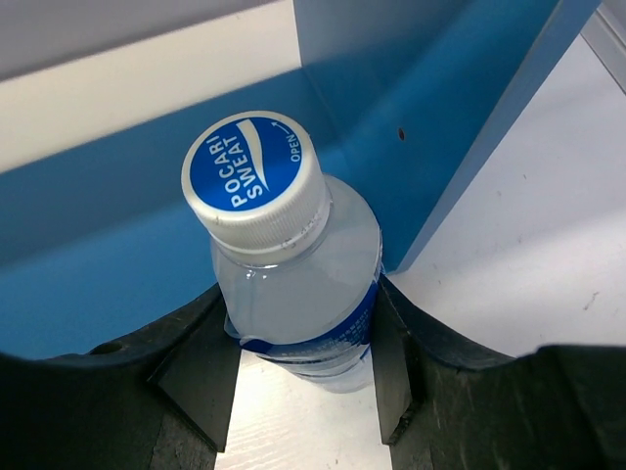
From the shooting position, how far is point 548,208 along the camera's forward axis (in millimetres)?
299

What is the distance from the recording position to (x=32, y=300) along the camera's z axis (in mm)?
278

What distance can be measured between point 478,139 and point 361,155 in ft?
0.468

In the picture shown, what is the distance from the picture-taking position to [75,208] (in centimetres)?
29.9

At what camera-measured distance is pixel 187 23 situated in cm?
36.7

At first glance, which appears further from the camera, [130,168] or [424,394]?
[130,168]

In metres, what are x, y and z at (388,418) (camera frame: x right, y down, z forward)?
(0.017, 0.047, 0.096)

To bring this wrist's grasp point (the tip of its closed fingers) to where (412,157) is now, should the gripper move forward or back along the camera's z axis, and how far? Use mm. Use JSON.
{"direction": "forward", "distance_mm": 20}

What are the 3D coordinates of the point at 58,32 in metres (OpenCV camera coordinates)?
(-0.238, -0.181, 0.344)

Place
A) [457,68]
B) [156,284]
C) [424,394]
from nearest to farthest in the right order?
1. [424,394]
2. [457,68]
3. [156,284]

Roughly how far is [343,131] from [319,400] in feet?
0.619

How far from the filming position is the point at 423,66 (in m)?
0.131

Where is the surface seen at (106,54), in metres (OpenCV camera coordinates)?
(-0.200, -0.167, 0.355)

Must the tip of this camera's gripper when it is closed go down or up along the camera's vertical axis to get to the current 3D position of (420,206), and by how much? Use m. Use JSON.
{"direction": "up", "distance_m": 0.031}

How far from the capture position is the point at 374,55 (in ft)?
0.557

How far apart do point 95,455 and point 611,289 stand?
332 mm

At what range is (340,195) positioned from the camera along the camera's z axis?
0.377 ft

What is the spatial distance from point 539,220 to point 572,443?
1.004ft

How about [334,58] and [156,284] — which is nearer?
[334,58]

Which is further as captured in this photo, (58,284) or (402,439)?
(58,284)

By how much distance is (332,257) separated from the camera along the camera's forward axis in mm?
106

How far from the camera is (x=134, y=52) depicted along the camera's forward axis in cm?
35.4

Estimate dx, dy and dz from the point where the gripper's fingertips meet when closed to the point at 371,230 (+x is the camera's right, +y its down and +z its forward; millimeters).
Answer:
(20, -19, -34)

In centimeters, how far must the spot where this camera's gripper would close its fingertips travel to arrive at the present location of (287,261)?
5.2

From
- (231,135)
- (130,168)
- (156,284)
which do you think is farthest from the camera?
(130,168)

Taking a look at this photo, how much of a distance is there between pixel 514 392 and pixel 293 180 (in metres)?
0.054

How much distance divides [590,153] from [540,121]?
0.047 metres
